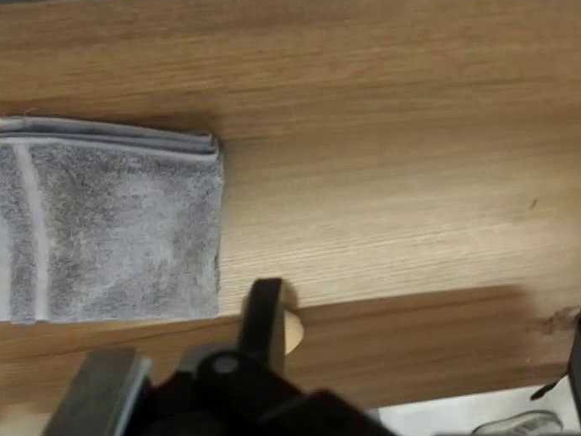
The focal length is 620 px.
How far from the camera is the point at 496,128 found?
1.446 ft

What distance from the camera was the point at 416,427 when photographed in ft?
5.81

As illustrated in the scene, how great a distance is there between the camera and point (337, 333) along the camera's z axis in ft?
1.85

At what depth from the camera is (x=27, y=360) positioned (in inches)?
22.10

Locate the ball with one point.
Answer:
(293,333)

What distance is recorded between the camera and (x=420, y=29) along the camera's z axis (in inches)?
15.57

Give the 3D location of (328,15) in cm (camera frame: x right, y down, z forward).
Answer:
(2.4, -12.6, 39.0)

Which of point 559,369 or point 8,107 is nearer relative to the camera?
point 8,107

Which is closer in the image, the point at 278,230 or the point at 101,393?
the point at 101,393

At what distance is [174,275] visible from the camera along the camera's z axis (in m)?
0.49

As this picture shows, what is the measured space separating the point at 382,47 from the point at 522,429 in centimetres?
164.3

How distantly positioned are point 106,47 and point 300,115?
0.422 feet

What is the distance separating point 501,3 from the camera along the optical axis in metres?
0.38

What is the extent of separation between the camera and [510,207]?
1.595 feet

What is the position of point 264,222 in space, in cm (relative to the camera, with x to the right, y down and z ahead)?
(-1.9, 0.3, 48.3)

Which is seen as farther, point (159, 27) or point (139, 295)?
point (139, 295)

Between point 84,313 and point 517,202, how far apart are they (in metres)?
0.35

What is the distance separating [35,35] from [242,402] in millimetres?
352
